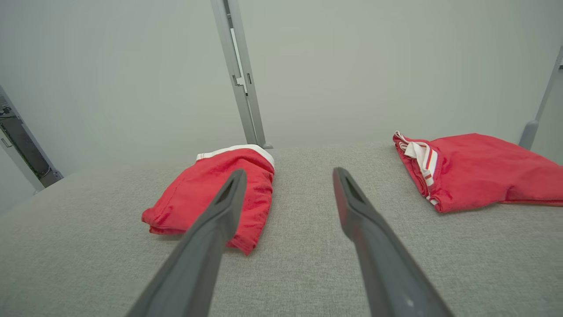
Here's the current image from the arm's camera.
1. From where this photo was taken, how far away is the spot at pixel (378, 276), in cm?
6.1
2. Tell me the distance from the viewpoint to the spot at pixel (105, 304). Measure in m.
0.217
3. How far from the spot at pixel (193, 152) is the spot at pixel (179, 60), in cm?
34.7
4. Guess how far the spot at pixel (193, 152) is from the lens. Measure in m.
0.887
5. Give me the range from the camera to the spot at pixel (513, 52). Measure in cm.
60.6
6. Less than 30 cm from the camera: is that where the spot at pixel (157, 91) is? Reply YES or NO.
NO
